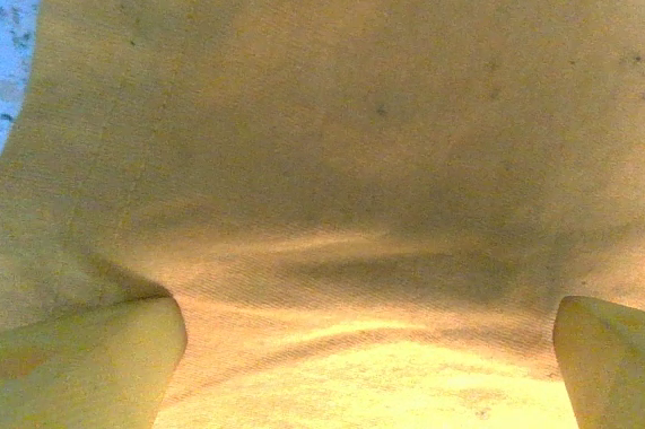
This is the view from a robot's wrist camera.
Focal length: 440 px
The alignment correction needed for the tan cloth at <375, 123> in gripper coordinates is 0.002 metres right and 0.041 metres up.
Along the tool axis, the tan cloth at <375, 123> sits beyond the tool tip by 0.008 metres.
